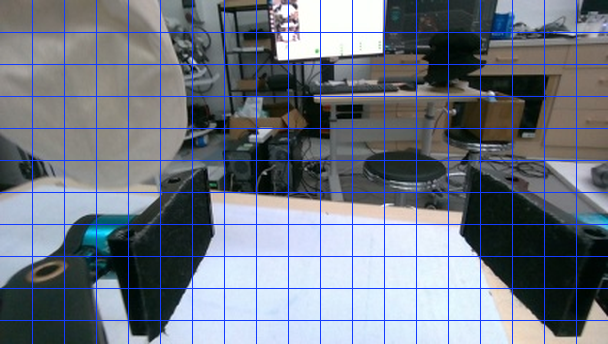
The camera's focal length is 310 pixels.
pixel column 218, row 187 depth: 1.89 m.
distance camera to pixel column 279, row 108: 2.95 m.
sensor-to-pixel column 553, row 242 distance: 0.07 m.
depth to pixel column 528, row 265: 0.07 m.
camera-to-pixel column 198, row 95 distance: 3.50 m.
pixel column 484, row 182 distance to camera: 0.09 m.
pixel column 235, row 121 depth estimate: 2.74 m.
